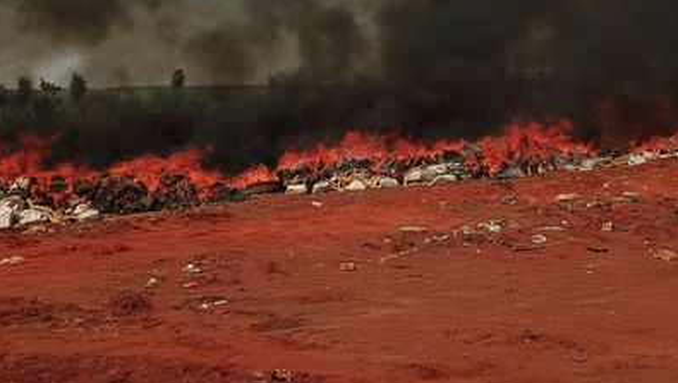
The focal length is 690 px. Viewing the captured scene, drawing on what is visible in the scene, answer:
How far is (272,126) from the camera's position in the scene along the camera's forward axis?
2353 cm

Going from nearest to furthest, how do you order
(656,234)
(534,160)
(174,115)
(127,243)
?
(656,234)
(127,243)
(534,160)
(174,115)

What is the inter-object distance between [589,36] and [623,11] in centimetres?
241

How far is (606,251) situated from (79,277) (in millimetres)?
7101

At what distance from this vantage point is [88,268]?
33.0ft

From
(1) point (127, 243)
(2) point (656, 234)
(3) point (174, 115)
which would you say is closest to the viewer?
(2) point (656, 234)

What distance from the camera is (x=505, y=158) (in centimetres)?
2058

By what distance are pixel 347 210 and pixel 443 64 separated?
11781 mm

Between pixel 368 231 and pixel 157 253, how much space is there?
3487mm

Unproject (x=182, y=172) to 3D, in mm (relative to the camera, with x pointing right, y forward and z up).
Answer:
(-4813, 21674, 593)

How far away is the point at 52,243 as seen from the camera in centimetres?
1311

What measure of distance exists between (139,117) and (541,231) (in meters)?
17.5

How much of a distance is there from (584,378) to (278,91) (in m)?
21.2

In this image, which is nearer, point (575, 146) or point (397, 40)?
point (575, 146)

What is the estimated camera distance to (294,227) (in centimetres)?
1297

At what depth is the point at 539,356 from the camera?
525 cm

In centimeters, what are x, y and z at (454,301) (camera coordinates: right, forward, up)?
(121, 726, -115)

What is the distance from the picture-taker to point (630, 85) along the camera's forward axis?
74.7ft

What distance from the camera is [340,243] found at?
1097cm

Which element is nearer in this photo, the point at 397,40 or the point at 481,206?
the point at 481,206

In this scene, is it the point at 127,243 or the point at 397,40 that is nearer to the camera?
the point at 127,243

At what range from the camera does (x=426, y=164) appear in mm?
20657

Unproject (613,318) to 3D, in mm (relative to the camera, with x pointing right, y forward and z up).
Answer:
(2521, 6284, -1166)
